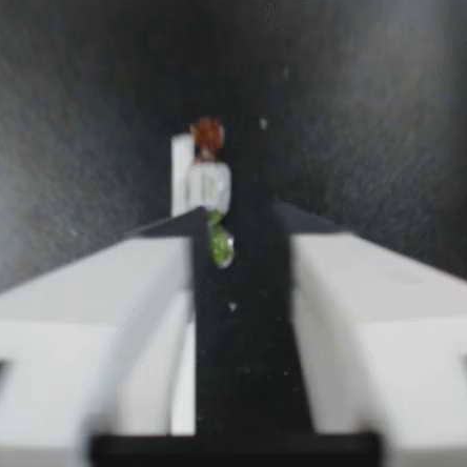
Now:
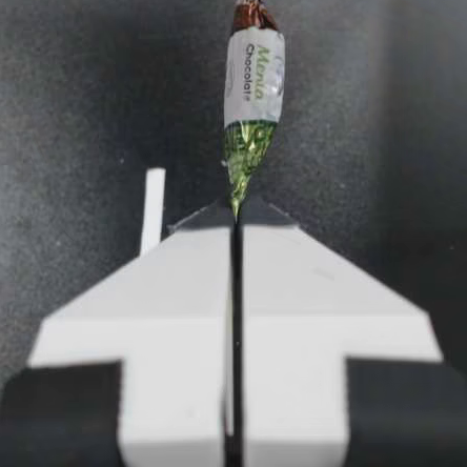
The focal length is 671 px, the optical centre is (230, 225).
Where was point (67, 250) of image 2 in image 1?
[84, 240]
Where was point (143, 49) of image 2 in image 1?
[157, 3]
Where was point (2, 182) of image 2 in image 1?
[5, 169]
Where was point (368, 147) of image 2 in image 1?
[438, 87]
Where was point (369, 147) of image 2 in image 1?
[439, 87]
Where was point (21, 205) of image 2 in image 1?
[28, 193]
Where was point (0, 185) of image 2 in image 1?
[3, 172]
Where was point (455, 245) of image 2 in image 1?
out of view
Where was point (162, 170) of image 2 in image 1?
[190, 138]
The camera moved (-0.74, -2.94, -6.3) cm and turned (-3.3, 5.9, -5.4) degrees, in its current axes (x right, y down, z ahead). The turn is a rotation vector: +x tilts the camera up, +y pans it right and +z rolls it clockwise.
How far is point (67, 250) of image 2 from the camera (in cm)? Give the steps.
Same point in image 1: (84, 240)
Lens distortion: small
Without the rotation = (84, 240) rotated by (3.3, -5.9, 5.4) degrees = (11, 184)
Shift in y = 184 - 250 = -66 px
Pixels from centre = 184 - 225 = -41 px
Depth = (focal length × move down - pixels from centre × move ahead) / shift = (671 × (-2.94) - (-41) × (-6.3)) / (-66) = (-1972.74 - 258.3) / (-66) = -2231.04 / (-66) = 33.8 cm
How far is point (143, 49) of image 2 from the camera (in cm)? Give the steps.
Same point in image 1: (157, 3)
Lens distortion: small
Without the rotation = (157, 3) rotated by (3.3, -5.9, 5.4) degrees = (108, -54)
Shift in y = -54 - 49 = -103 px
Pixels from centre = -54 - 225 = -279 px
Depth = (focal length × move down - pixels from centre × move ahead) / shift = (671 × (-2.94) - (-279) × (-6.3)) / (-103) = (-1972.74 - 1757.7) / (-103) = -3730.44 / (-103) = 36.2 cm
